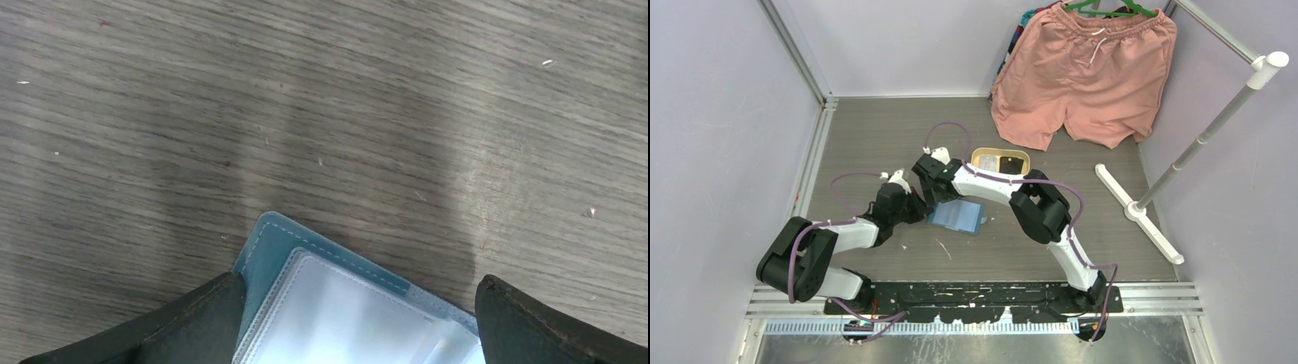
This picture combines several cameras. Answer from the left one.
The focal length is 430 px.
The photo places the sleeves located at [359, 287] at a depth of 156 millimeters.
